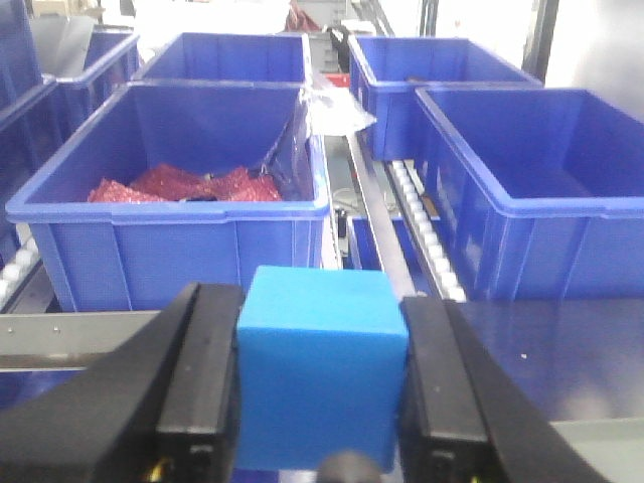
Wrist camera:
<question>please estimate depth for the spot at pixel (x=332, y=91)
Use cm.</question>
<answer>84.7 cm</answer>
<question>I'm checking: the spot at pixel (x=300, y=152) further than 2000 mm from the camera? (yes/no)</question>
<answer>no</answer>
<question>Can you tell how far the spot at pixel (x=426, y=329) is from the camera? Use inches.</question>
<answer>3.9 in</answer>
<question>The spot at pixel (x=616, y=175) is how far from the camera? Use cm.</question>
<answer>86.5 cm</answer>
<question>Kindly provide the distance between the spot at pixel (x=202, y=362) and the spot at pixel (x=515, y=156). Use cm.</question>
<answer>103.7 cm</answer>
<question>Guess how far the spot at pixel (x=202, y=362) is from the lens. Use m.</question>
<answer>0.089 m</answer>
